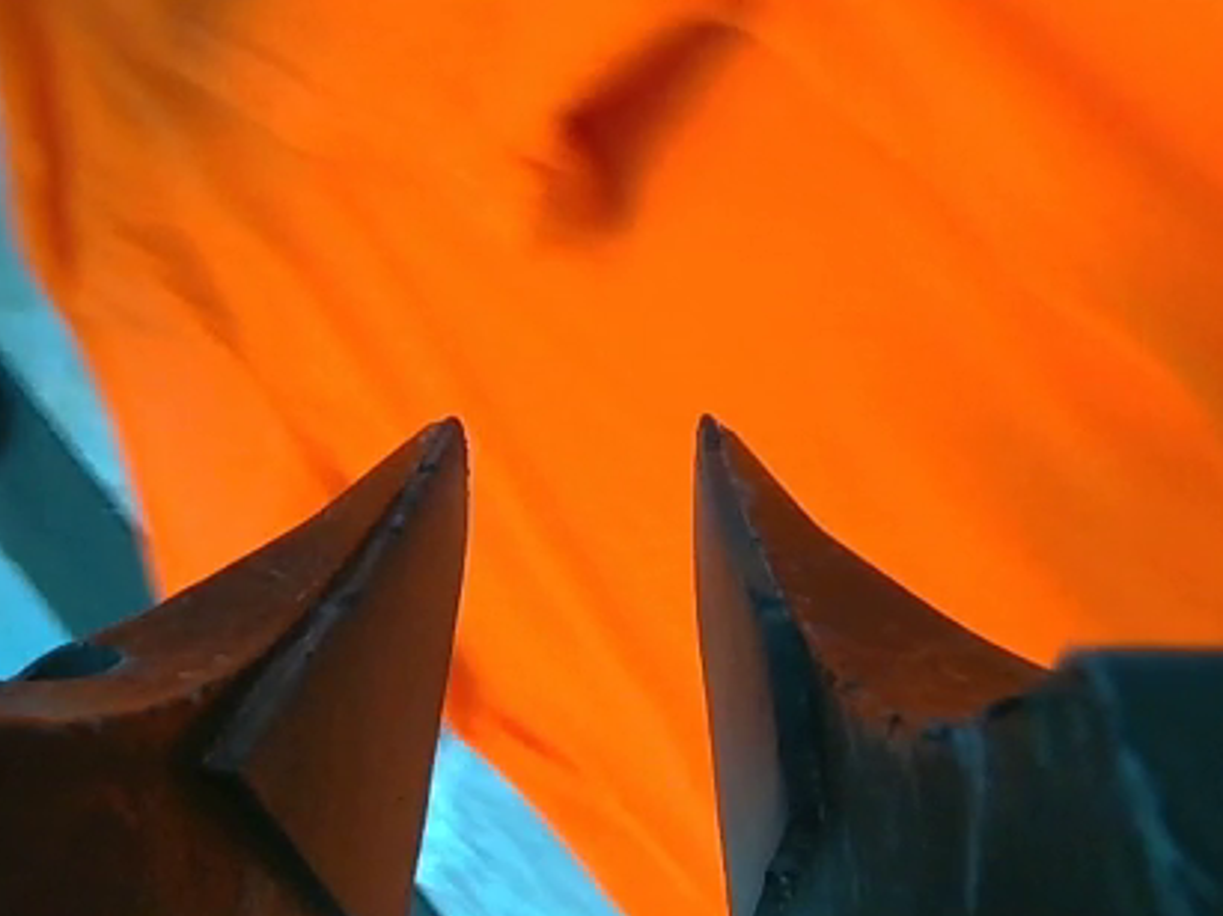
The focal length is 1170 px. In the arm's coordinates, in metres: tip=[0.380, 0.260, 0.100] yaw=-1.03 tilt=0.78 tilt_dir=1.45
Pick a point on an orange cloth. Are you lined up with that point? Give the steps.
Orange cloth: at (956, 46)
Spot straight below the gripper: (867, 267)
Gap right in the picture ≈ 0.013 m
Gap up in the picture ≈ 0.040 m
Picture right, in the arm's axes = (cos(yaw), sin(yaw)) = (cos(-1.03), sin(-1.03)) = (0.515, -0.857)
Picture up, in the arm's axes = (-sin(yaw), cos(yaw)) = (0.857, 0.515)
Move = gap right × picture right + gap up × picture up = 0.013 × (0.515, -0.857) + 0.040 × (0.857, 0.515) = (0.041, 0.009) m
New position = tip + move = (0.380, 0.260) + (0.041, 0.009) = (0.421, 0.269) m
Distance to move = √(0.041² + 0.009²) = 0.042 m
Lined up (within 0.02 m)? 0.042 ≥ 0.02, so no
